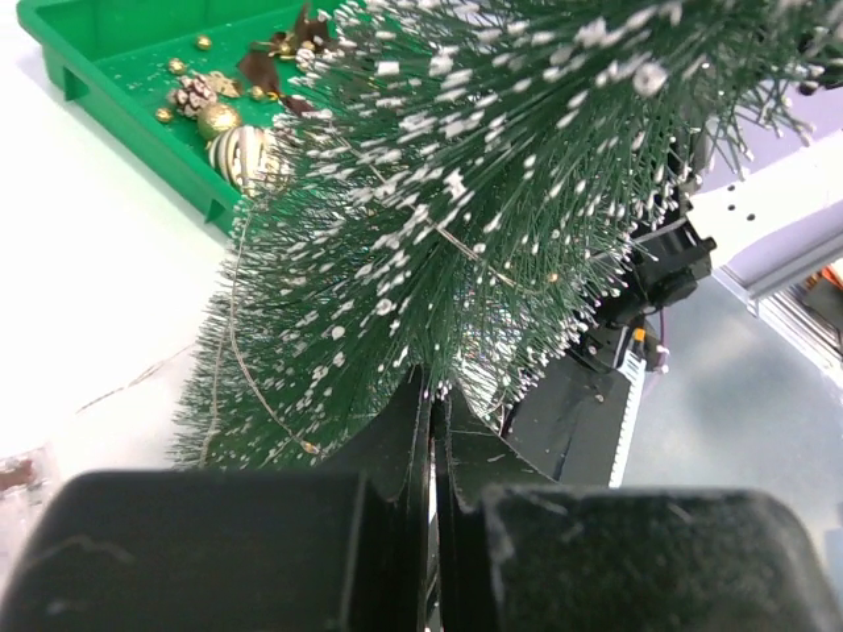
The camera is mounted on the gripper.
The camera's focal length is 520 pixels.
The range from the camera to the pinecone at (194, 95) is 446 mm.
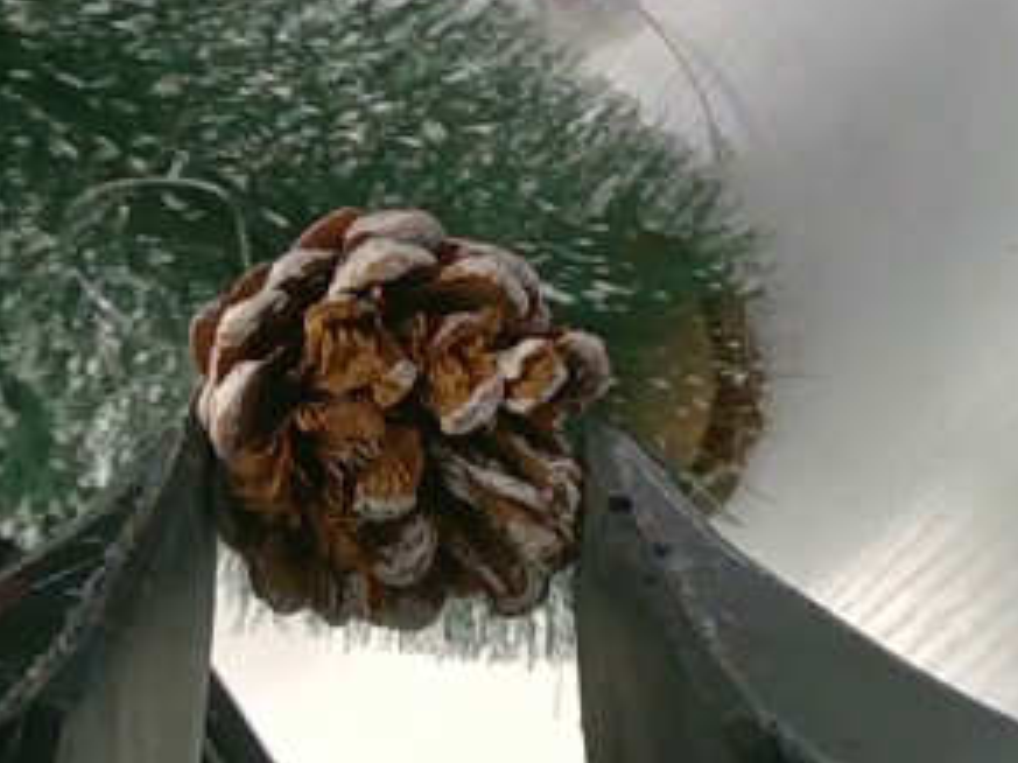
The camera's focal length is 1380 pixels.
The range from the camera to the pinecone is 127 mm.
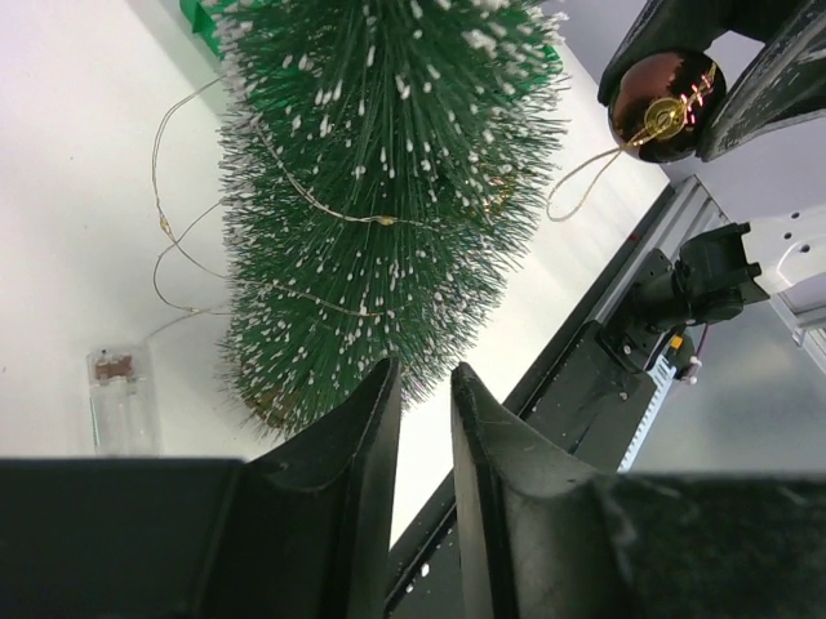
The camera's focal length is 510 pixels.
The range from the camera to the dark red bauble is 155 mm.
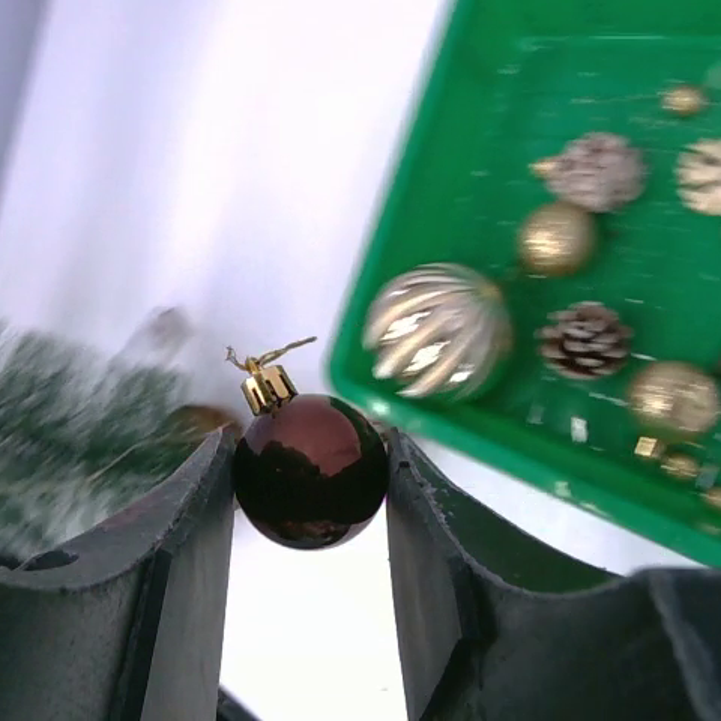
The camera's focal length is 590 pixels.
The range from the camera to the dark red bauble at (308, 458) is 126 mm.
